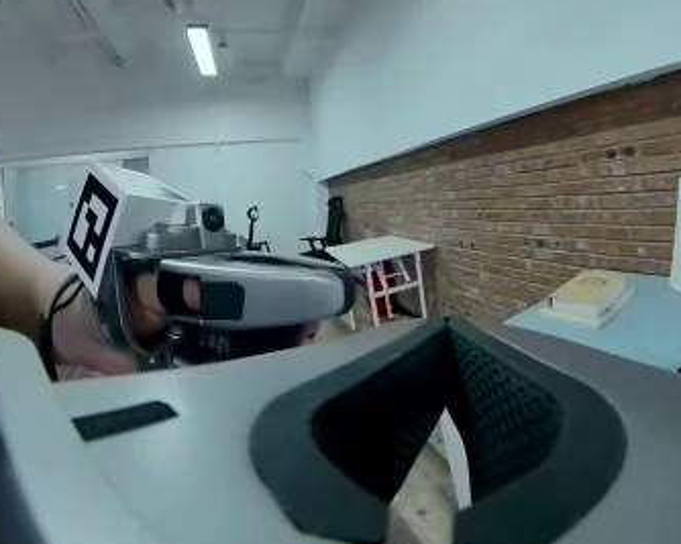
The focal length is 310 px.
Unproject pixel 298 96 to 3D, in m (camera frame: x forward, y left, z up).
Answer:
(4.517, 0.818, 2.672)

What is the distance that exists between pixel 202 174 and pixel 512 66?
15.298 ft

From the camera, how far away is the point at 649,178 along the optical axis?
61.9 centimetres

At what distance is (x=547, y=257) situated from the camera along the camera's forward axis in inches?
45.92

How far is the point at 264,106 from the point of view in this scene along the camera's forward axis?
4.50m

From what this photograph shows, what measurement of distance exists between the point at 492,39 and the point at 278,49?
12.351ft

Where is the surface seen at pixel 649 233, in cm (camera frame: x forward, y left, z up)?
(68.0, -99.0, 5.2)

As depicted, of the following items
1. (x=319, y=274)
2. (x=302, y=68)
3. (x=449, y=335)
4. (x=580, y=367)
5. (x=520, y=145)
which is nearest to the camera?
(x=580, y=367)

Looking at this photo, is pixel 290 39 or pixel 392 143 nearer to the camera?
pixel 392 143

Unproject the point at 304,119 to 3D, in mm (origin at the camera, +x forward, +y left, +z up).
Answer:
(4599, 679, 2321)

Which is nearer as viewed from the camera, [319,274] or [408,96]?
[319,274]

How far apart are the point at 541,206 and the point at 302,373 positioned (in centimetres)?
137.2

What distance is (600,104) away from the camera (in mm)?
691

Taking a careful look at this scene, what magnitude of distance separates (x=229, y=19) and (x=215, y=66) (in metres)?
0.77

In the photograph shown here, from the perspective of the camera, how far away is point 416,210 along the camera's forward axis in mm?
2260

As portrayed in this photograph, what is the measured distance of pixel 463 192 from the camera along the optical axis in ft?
5.39

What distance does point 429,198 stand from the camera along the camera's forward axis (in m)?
2.05

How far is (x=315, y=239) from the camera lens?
15.183 ft

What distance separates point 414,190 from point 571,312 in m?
1.71

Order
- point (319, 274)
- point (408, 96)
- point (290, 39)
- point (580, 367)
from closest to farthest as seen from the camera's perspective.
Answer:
point (580, 367), point (319, 274), point (408, 96), point (290, 39)

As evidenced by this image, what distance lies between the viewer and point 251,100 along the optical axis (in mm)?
4465

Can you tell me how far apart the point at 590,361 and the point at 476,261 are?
70.09 inches

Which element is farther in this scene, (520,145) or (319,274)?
(520,145)
